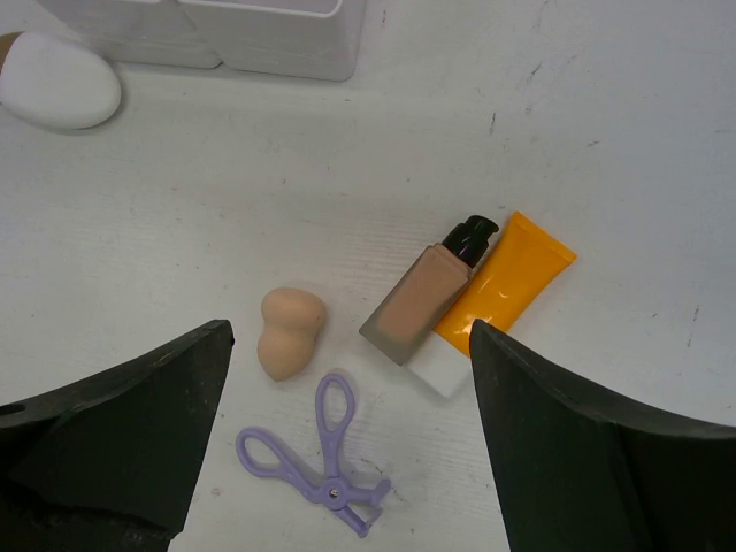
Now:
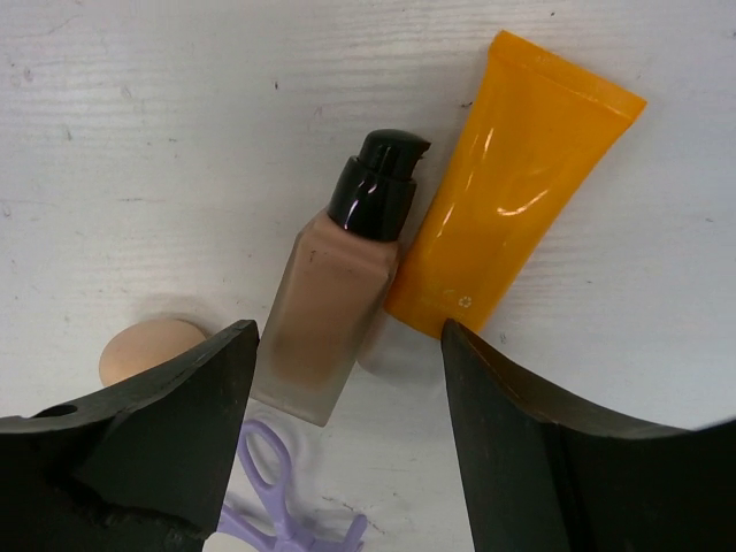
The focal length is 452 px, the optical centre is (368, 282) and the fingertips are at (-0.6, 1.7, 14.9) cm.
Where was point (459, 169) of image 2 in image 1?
[492, 263]
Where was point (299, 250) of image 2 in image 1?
[426, 253]
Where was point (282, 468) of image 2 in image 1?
[344, 417]
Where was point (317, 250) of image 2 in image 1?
[436, 256]
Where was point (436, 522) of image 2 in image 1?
[444, 493]
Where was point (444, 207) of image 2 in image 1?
[482, 278]
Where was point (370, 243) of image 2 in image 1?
[462, 262]
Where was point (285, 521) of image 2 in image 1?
[335, 464]
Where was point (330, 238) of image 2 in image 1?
[443, 253]
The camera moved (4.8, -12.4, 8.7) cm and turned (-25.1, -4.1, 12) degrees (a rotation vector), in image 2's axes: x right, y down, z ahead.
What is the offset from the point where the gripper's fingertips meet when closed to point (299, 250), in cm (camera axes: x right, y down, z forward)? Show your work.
Match in image 1: (426, 253)
Lens distortion: small
Without the rotation = (426, 253) rotated by (25.1, 4.1, -12) degrees = (439, 15)
Parallax in y = 15 - 250 = -235 px
Pixels from centre = 15 - 282 = -267 px
Depth = (focal length × move down - pixels from centre × move ahead) / parallax = (452 × (-12.4) - (-267) × 8.7) / (-235) = (-5604.8 - (-2322.9)) / (-235) = -3281.9 / (-235) = 14.0 cm
Right of the camera = (x - centre x) × depth / focal length = (299 - 368) × 14.0 / 452 = -2.1 cm
Down from the camera = (y - centre y) × depth / focal length = (250 - 282) × 14.0 / 452 = -1.0 cm
Offset = (right, down, depth) - fingertips = (-2.1, -1.0, 14.0) - (-0.6, 1.7, 14.9) = (-1.5, -2.7, -0.9) cm
Between the fingers? no
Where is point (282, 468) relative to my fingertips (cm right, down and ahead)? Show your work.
Match in image 1: (344, 417)
Lens distortion: small
Without the rotation = (344, 417) rotated by (25.1, 4.1, -12) degrees = (384, 215)
Parallax in y = 215 - 468 = -253 px
Pixels from centre = 215 - 282 = -67 px
Depth = (focal length × move down - pixels from centre × move ahead) / parallax = (452 × (-12.4) - (-67) × 8.7) / (-253) = (-5604.8 - (-582.9)) / (-253) = -5021.9 / (-253) = 19.8 cm
Right of the camera = (x - centre x) × depth / focal length = (282 - 368) × 19.8 / 452 = -3.8 cm
Down from the camera = (y - centre y) × depth / focal length = (468 - 282) × 19.8 / 452 = 8.1 cm
Offset = (right, down, depth) - fingertips = (-3.8, 8.1, 19.8) - (-0.6, 1.7, 14.9) = (-3.2, 6.4, 4.9) cm
Between the fingers? no
